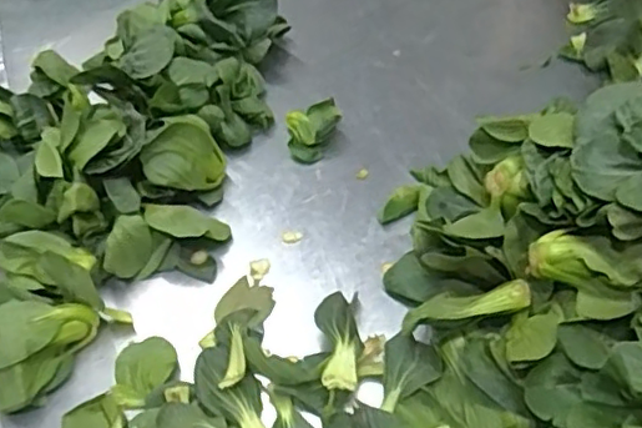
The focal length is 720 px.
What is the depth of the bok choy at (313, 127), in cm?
80.7
